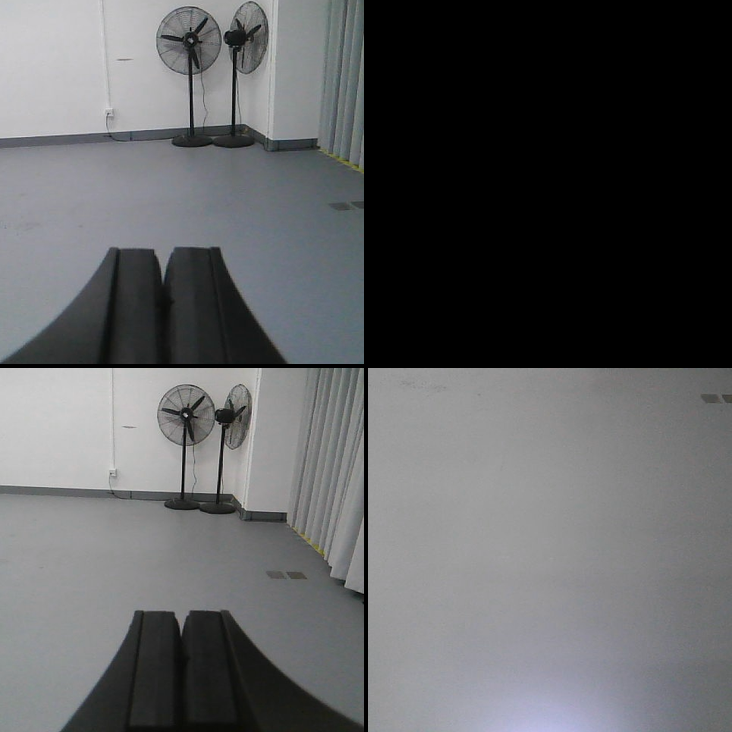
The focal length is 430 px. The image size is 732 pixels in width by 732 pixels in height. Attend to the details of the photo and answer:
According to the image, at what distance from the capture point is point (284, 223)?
7.875 feet

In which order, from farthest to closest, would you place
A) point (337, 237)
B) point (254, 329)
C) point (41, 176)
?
point (41, 176)
point (337, 237)
point (254, 329)

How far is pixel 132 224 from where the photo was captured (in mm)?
2411

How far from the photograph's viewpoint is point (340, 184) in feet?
9.732

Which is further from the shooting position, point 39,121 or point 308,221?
point 39,121

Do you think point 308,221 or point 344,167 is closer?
point 308,221

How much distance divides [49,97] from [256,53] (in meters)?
1.996

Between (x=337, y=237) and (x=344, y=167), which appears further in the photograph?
(x=344, y=167)

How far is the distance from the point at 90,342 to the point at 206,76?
4.279 meters

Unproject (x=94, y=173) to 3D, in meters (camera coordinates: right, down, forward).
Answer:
(-0.679, -0.065, 3.330)

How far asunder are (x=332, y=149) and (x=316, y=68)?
26.66 inches

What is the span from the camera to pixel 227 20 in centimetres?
409.8

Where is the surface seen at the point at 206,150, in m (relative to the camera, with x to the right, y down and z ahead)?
(0.214, -0.281, 3.881)

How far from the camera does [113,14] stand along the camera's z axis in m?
3.971

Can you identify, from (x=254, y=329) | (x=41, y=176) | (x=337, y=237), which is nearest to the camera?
(x=254, y=329)

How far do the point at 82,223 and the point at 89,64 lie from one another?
7.038ft

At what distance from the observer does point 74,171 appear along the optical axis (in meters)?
3.394

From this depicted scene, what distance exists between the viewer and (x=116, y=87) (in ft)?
13.729

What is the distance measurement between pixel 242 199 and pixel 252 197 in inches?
2.84

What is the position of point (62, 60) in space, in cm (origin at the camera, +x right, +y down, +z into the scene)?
(-113.8, -114.7, 404.2)

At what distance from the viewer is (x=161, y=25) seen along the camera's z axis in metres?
4.034

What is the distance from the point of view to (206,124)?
14.352 ft

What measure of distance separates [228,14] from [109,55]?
1.190 metres
